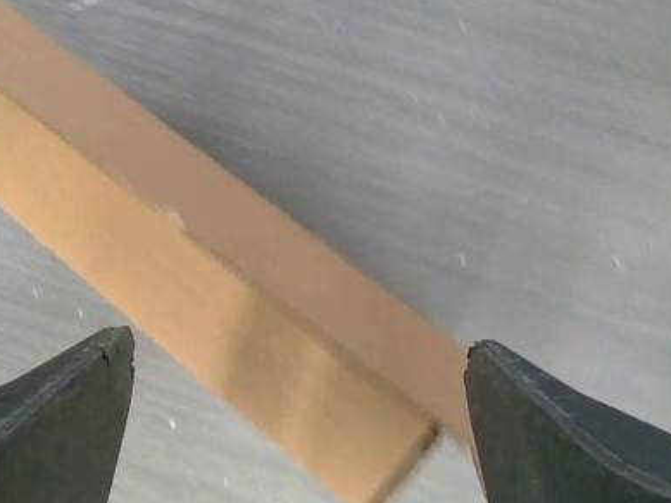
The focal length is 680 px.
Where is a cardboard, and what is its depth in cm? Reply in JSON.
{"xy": [319, 357], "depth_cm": 22.3}
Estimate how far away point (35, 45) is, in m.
0.266
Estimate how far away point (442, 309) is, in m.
0.423
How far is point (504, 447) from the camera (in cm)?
12.7
